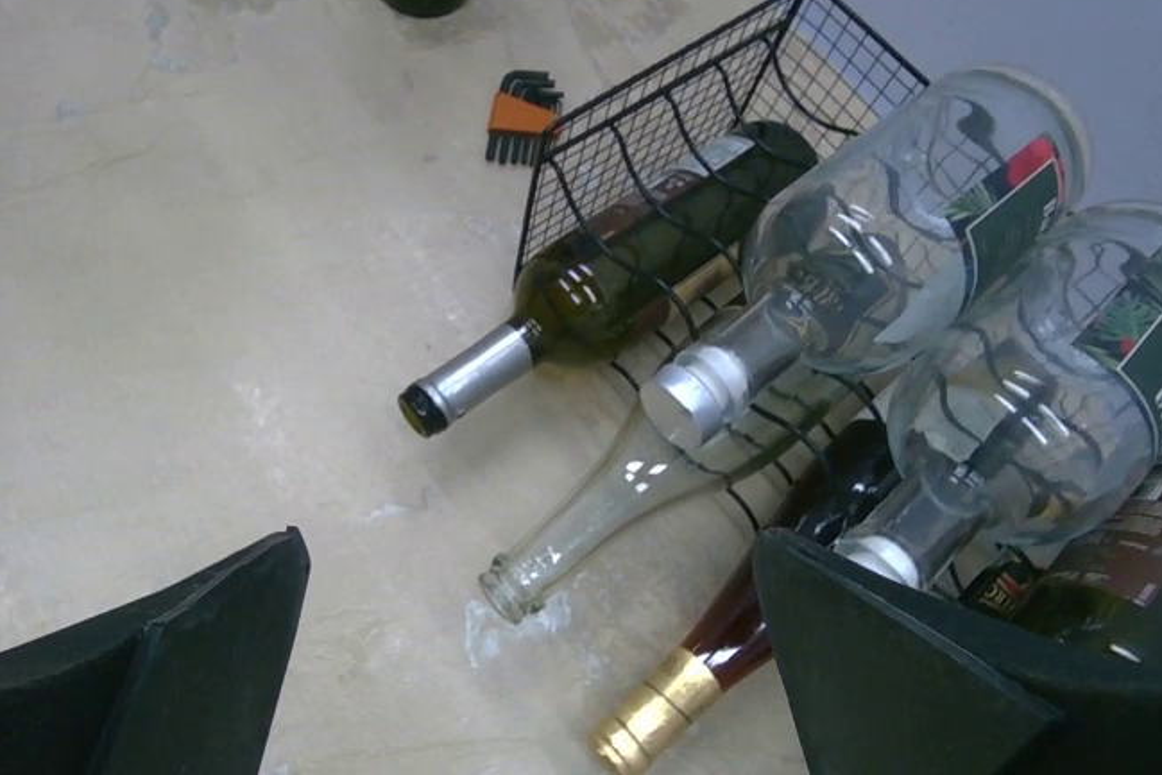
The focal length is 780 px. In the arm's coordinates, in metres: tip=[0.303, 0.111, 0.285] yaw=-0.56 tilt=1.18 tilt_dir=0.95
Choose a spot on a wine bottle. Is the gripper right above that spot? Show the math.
Wine bottle: pixel (847, 480)
Where the gripper would land: (453, 656)
Error right in the picture ~ 0.197 m
Error up in the picture ~ 0.080 m
Picture right, in the arm's axes = (cos(yaw), sin(yaw)) = (cos(-0.56), sin(-0.56)) = (0.847, -0.531)
Picture up, in the arm's axes = (-sin(yaw), cos(yaw)) = (0.531, 0.847)
Move = error right * picture right + error up * picture up = 0.197 * (0.847, -0.531) + 0.080 * (0.531, 0.847) = (0.209, -0.037) m
Goal = tip + move = (0.303, 0.111) + (0.209, -0.037) = (0.512, 0.074) m
Length of the move = sqrt(0.209**2 + (-0.037)**2) = 0.212 m
Lined up (within 0.02 m)? 0.212 >= 0.02, so no
